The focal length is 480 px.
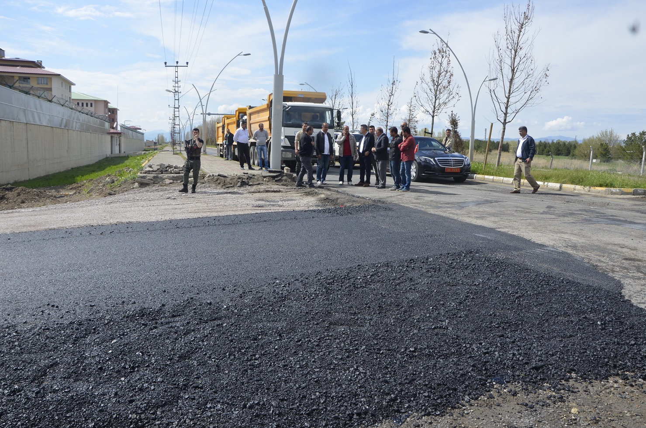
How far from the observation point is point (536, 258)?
5738mm

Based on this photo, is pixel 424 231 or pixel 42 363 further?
pixel 424 231

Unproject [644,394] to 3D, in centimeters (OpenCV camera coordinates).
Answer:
(200, 112, 296)

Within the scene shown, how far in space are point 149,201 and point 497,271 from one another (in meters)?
8.89

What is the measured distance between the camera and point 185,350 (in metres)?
3.31

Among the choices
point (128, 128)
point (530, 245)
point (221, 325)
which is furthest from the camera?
point (128, 128)

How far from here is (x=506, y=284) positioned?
15.3ft

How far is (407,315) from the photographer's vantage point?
3945 mm

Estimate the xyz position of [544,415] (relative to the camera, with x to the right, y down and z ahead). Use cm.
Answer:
(126, 115, 272)

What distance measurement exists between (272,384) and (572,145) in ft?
218

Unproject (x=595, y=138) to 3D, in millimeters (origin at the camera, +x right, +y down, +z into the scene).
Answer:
(28941, -8001, 50625)

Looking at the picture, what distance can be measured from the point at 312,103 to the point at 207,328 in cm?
1786

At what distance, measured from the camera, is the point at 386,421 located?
265 centimetres

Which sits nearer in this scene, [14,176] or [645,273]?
[645,273]

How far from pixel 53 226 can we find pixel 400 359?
723cm

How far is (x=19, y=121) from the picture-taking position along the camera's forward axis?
766 inches

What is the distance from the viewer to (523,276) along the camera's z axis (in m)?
4.93

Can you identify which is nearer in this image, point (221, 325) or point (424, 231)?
point (221, 325)

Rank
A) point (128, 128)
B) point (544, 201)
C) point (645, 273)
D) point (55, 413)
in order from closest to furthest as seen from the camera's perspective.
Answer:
point (55, 413), point (645, 273), point (544, 201), point (128, 128)

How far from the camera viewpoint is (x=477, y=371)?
10.3 ft

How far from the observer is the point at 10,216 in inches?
391

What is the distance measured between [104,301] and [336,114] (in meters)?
16.5

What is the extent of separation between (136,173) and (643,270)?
18703 millimetres
